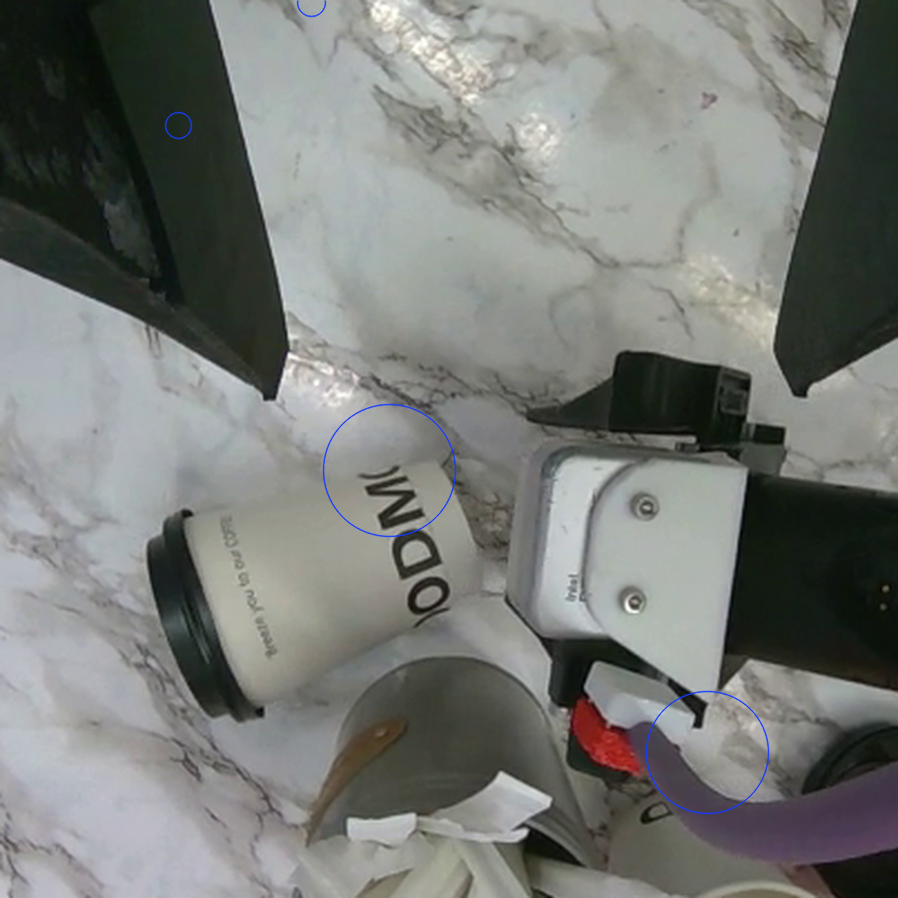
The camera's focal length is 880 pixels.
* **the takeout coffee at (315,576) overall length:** 12 centimetres
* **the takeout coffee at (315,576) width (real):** 7 centimetres
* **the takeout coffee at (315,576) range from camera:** 34 centimetres
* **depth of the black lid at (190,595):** 32 centimetres
